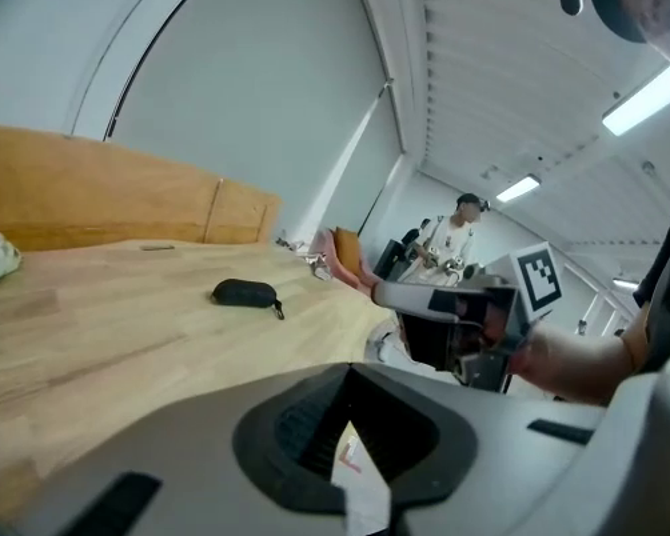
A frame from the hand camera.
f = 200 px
Q: how far the case at [244, 294] from the spot at pixel [486, 170]
A: about 3.86 m
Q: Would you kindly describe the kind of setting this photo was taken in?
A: An indoor workspace
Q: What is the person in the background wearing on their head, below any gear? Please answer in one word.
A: Cap
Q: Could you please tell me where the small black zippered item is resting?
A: On the wooden table
Q: If I'm looking through this camera, how far away is the case at [244, 294]?
A: about 0.48 m
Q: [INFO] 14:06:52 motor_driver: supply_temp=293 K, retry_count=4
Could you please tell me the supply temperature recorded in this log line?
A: The recorded supply temperature is 293 K.
Q: How far is the spot at pixel [208, 226] from the spot at pixel [370, 224]?
A: about 3.25 m
